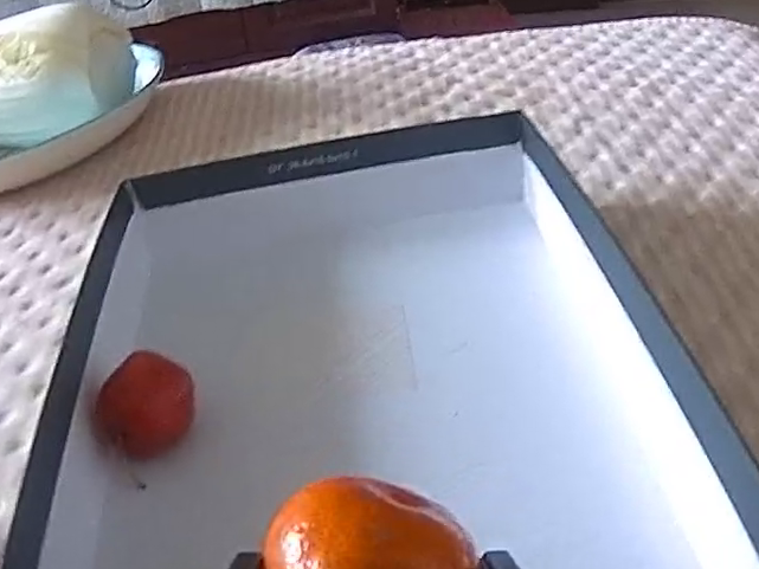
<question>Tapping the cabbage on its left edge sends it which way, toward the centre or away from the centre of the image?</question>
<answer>Toward the centre</answer>
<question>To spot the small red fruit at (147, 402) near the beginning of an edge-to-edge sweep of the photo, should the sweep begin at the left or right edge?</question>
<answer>Left</answer>
